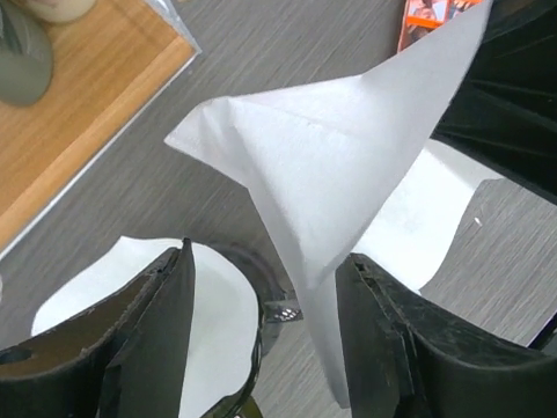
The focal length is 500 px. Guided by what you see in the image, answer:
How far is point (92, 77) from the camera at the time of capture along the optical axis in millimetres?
439

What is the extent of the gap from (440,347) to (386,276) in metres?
0.041

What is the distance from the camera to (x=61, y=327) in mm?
87

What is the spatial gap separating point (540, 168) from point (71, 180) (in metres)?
0.397

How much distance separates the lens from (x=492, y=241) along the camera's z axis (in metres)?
0.423

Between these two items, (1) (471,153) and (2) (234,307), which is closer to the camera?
(1) (471,153)

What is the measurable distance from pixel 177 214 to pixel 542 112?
1.149 feet

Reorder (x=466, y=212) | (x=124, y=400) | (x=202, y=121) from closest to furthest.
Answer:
(x=124, y=400) → (x=202, y=121) → (x=466, y=212)

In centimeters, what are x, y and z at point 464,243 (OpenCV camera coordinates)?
(15.8, 2.9, 42.4)

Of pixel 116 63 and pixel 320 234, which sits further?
pixel 116 63

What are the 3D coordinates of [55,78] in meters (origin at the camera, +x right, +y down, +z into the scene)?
(-0.199, -0.117, 0.441)

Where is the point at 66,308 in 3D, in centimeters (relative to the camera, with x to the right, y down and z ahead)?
(-10.4, 4.9, 24.5)

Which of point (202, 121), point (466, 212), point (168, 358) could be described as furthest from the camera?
point (466, 212)

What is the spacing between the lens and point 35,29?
41.3 cm

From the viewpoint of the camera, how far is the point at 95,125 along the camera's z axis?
437mm

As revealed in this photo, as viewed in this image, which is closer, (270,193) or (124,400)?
(124,400)

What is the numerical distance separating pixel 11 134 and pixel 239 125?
0.369 meters

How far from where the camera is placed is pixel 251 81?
1.450ft

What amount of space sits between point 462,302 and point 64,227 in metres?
0.352

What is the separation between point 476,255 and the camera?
1.387 ft

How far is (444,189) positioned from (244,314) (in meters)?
0.109

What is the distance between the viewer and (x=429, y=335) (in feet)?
0.266

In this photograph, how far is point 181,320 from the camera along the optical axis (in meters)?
0.125
